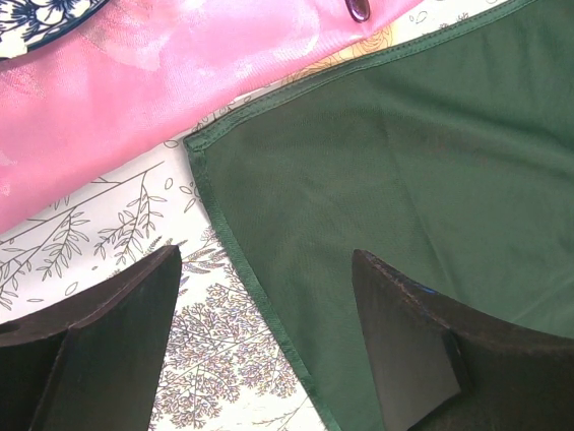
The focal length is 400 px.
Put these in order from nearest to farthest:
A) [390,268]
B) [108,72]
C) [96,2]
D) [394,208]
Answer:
[390,268], [96,2], [108,72], [394,208]

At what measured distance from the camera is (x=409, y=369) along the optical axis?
9.2 cm

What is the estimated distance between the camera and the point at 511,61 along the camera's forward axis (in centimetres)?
25.6

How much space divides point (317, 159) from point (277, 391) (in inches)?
6.15

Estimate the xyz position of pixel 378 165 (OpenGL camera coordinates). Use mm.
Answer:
(55, 31, -244)

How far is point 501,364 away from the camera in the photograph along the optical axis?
0.187 feet

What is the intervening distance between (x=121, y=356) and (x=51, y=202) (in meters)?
0.121

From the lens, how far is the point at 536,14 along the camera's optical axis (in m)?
0.252

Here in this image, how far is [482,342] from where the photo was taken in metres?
0.066

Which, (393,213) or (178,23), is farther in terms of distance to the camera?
(393,213)

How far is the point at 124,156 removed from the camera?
0.184 metres

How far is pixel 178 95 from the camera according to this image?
0.182 m

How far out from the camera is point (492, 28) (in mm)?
244

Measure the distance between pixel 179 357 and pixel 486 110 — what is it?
0.246 metres

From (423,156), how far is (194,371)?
0.194 metres

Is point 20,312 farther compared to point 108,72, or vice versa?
point 20,312

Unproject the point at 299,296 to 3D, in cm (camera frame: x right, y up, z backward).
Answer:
(0.7, -5.1, -25.1)

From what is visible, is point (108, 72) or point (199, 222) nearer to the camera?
point (108, 72)

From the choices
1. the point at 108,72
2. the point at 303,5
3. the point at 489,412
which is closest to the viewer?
the point at 489,412

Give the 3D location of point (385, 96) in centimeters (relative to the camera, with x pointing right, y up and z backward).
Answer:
(5.7, 6.9, -23.3)

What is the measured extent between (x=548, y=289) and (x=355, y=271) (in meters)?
0.263

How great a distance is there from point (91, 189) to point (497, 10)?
255 millimetres

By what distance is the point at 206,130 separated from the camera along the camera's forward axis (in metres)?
0.203
